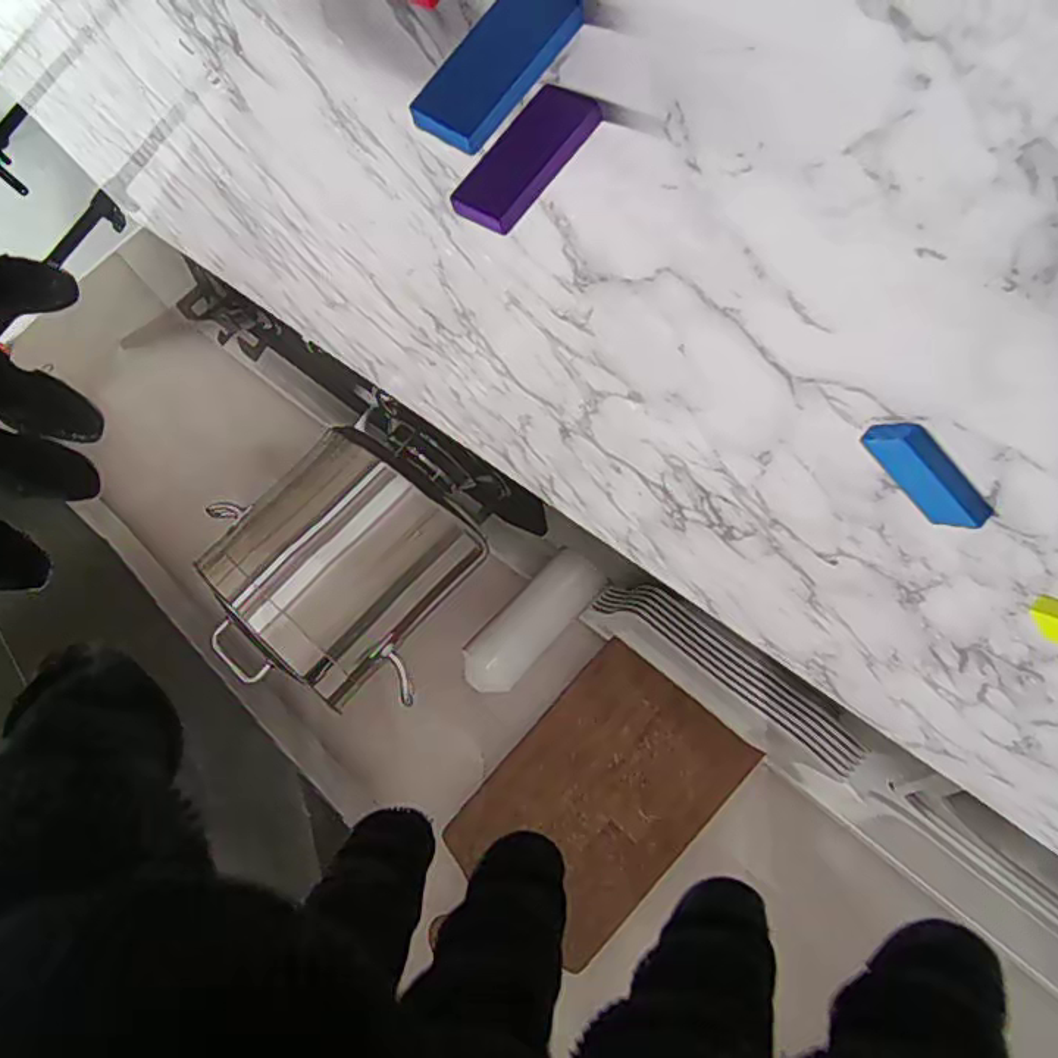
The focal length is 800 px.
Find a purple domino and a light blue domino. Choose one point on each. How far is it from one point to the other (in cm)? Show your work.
Purple domino: pixel (556, 122), depth ~ 22.2 cm
Light blue domino: pixel (902, 445), depth ~ 24.7 cm
Difference across the image ~ 14.0 cm
Depth difference = 24.7 - 22.2 = 2.5 cm
Straight-line distance = sqrt(difference across the image**2 + depth difference**2) = sqrt(14.0**2 + 2.5**2) = 14.2 cm
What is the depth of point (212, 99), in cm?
43.4
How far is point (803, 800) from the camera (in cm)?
64.6
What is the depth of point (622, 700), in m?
0.712
